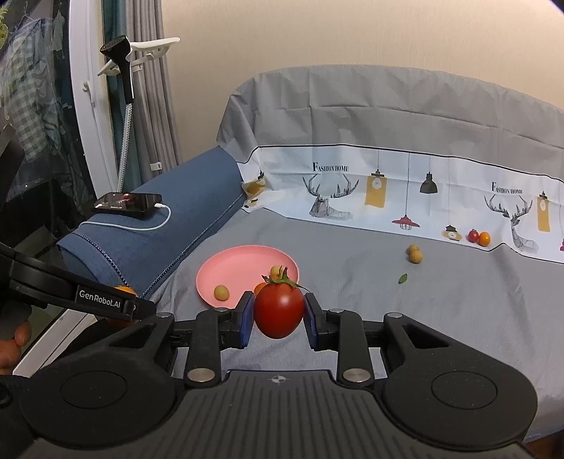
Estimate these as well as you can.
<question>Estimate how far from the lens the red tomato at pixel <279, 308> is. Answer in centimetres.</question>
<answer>12.5</answer>
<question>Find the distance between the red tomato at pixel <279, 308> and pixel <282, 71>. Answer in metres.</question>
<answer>0.870</answer>
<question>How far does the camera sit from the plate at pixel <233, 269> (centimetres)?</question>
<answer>54.8</answer>
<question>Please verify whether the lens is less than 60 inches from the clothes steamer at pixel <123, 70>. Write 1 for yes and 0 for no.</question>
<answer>1</answer>
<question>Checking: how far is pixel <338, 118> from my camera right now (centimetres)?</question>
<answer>74.9</answer>
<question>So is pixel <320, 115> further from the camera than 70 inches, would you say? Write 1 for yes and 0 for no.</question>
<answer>0</answer>
